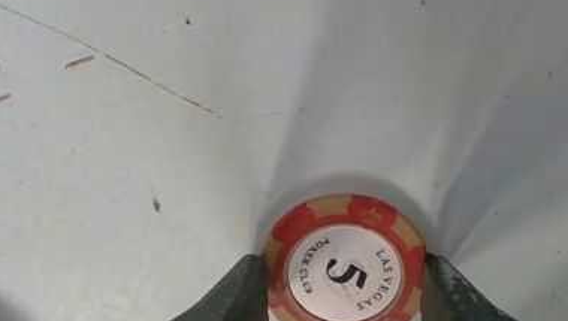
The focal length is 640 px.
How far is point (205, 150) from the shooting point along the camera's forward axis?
0.142 m

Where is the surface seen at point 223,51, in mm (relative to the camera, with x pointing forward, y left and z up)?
(134, 12, 22)

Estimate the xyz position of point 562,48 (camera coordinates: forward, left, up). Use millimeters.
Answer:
(128, -57, 23)

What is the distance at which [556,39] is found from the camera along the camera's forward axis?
0.128m

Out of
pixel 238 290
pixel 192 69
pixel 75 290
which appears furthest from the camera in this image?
pixel 75 290

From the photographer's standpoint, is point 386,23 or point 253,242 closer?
point 386,23

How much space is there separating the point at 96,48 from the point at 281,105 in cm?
3.9

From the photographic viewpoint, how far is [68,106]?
141 mm

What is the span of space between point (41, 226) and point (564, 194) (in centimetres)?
11.9

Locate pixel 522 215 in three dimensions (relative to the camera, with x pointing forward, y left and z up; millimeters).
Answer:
(143, -55, -13)

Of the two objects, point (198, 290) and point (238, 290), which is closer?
point (238, 290)

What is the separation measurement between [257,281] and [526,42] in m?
0.073

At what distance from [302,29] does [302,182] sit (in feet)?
0.111

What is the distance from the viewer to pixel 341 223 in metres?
0.143

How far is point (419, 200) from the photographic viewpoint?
143 millimetres

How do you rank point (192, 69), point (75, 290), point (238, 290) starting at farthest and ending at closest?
point (75, 290)
point (192, 69)
point (238, 290)

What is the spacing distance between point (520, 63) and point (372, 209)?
1.74 inches

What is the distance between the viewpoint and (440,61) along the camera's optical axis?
0.431 ft

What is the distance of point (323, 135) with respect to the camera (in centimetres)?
13.9

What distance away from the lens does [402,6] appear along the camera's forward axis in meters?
0.128

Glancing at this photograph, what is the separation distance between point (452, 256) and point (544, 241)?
0.072ft

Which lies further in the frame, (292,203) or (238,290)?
(292,203)

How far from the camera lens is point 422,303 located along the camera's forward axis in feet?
0.466
